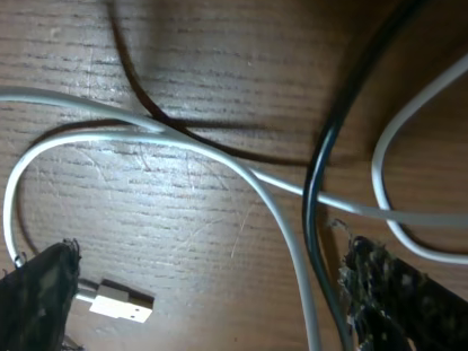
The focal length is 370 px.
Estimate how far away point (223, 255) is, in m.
0.14
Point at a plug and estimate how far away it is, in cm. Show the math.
Pixel: (115, 304)
Opposite edges: (95, 297), (150, 313)
Span in the image = √((150 − 95)² + (313 − 297)²) = 57 px
Actual span ≈ 2.6 cm
Depth = focal length × actual span / span in the image = 370 × 2.6 / 57 = 16.9 cm
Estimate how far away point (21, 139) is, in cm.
12.0
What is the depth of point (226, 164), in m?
0.12
